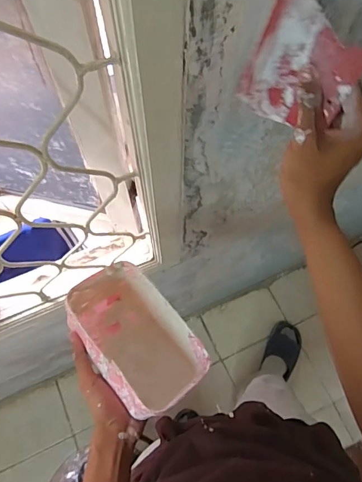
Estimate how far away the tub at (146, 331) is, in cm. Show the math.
Opposite edges: (86, 278), (180, 400)
True span ≈ 20.6 cm
Apparent span = √((180 − 86)² + (400 − 278)²) = 154 px
Focal length ≈ 400 px
Depth = focal length × true span / apparent span = 400 × 20.6 / 154 = 53.5 cm
